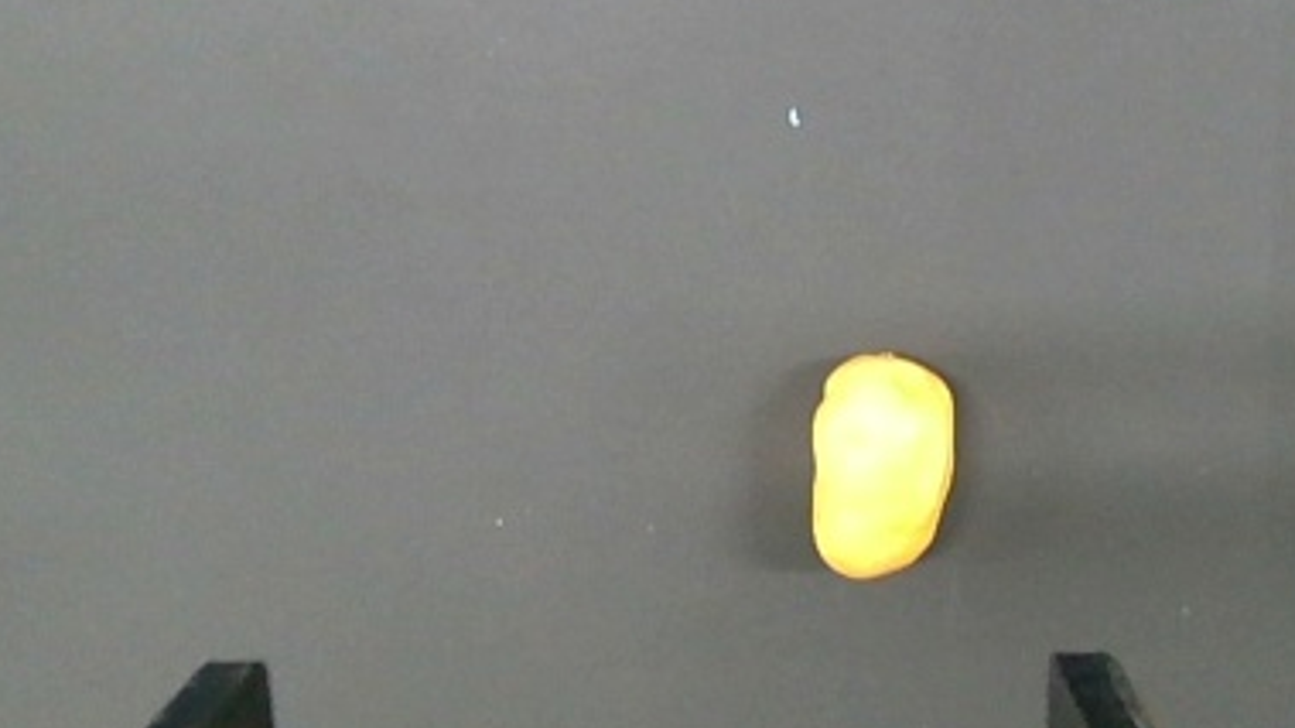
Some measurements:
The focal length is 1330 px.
* **max dimension of the potato:** 3.6 inches
* **the potato_width:** 2.2 inches
